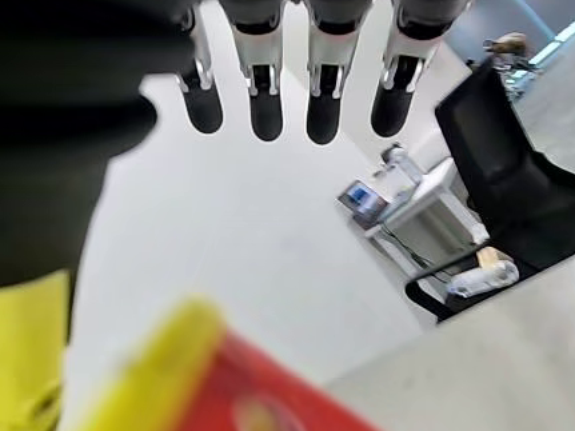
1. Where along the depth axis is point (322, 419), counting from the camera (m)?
0.127 m
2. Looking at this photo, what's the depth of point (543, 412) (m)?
0.258 m
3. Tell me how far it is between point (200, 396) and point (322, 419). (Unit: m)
0.037 m
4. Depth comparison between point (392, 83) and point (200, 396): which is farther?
point (392, 83)
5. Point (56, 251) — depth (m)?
0.058 m
